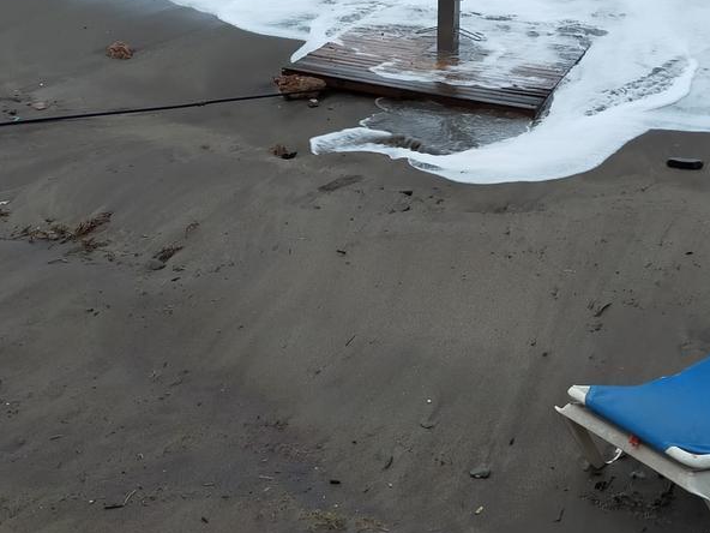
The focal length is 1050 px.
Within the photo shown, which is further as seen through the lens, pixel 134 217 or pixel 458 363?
pixel 134 217

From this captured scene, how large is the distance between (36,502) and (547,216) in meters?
2.77

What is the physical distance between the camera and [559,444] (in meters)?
3.80

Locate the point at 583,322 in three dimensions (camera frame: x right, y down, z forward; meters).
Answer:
(0.97, 0.24, 4.43)

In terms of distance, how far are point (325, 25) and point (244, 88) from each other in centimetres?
107

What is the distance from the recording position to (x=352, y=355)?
4273 mm

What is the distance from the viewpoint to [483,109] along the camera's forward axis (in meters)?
6.29

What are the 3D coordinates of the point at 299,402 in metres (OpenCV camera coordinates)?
(-0.21, 0.50, 4.02)

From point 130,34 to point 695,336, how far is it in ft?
16.5

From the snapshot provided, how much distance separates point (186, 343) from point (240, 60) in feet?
11.3

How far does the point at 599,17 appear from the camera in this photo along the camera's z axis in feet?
24.6

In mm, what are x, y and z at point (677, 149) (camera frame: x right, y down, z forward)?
(1830, -660, 5815)

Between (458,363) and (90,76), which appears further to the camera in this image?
(90,76)

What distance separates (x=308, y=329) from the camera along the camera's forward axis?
4.43 metres

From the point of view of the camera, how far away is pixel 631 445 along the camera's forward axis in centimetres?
333

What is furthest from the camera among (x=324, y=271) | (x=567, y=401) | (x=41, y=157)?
(x=41, y=157)

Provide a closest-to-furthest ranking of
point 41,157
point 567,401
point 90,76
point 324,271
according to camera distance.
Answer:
point 567,401 < point 324,271 < point 41,157 < point 90,76

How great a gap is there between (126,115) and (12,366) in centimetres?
276

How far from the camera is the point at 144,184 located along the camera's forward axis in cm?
554

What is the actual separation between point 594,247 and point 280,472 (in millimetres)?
2016

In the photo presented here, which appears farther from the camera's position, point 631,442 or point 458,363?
point 458,363

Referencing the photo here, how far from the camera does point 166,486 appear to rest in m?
3.55

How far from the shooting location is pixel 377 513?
3503mm
